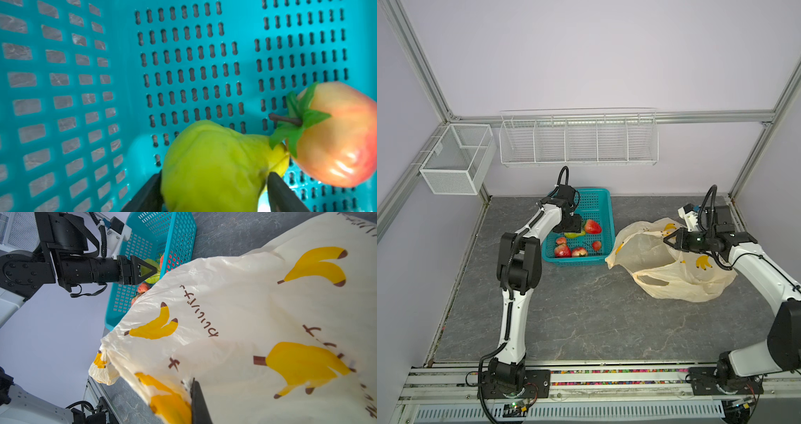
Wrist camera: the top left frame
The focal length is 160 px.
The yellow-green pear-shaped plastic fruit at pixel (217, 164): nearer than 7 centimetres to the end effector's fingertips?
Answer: yes
